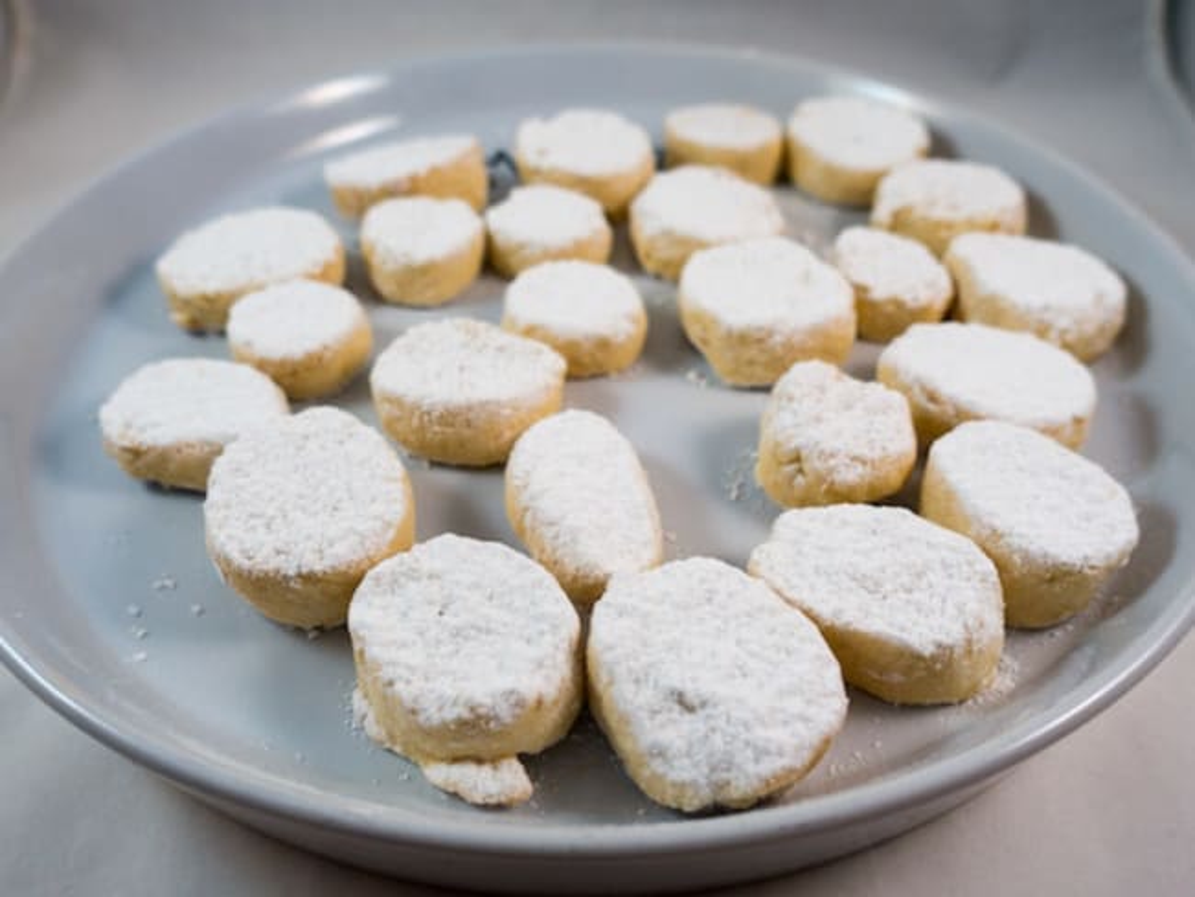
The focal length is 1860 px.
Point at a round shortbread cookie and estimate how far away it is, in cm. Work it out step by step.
Position in the image: (467, 662)
Edge pixels: (425, 543), (515, 802)
Apparent size = √((515 − 425)² + (802 − 543)²) = 274 px
Real size ≈ 4.8 cm
Depth = focal length × real size / apparent size = 1860 × 4.8 / 274 = 32.6 cm
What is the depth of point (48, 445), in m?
0.40
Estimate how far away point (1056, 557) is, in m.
0.35
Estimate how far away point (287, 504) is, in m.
0.36
